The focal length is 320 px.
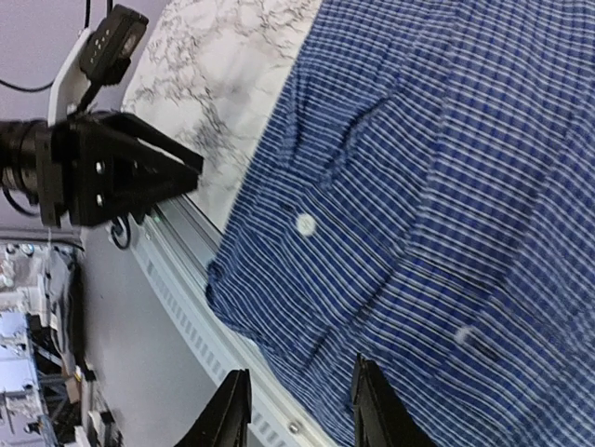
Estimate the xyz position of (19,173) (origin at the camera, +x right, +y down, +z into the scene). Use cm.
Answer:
(-19.1, -3.4, 17.0)

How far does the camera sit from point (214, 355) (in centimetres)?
27.7

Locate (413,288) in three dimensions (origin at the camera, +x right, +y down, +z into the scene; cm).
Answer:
(6.1, 3.3, 14.9)

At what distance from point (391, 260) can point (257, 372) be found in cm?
15.4

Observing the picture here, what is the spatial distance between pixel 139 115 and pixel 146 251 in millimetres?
214

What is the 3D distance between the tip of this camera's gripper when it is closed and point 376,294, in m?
0.081

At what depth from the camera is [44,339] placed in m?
2.296

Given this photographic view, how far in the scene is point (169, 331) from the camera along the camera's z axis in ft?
1.086

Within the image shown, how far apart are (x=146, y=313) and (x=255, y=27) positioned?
0.356 m

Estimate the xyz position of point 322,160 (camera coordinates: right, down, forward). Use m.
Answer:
(0.020, -0.037, 0.192)

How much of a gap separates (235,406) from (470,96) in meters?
0.163

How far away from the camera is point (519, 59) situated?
11.8 cm

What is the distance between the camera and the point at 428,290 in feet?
0.478

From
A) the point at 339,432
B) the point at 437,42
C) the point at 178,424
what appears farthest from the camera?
the point at 178,424

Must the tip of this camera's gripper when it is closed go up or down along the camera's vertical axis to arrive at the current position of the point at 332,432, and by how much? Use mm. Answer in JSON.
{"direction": "down", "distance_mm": 94}

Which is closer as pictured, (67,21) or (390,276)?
(390,276)

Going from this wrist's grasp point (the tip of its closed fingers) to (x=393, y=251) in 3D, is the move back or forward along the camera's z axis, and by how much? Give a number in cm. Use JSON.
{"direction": "forward", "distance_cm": 6.5}

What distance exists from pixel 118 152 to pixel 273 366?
0.187m

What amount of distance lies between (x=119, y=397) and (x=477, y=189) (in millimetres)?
593

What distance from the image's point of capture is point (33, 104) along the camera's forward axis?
0.424 metres

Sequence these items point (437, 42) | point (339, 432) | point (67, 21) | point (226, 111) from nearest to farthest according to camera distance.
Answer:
point (437, 42), point (339, 432), point (226, 111), point (67, 21)

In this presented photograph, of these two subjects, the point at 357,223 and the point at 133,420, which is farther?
the point at 133,420

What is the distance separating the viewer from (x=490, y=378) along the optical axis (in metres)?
0.120

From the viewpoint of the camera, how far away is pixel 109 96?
1.713ft

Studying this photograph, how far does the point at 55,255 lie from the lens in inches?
25.10

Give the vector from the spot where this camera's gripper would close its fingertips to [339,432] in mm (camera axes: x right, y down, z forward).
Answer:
(32, 89, 88)

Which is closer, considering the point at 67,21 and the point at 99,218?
the point at 99,218
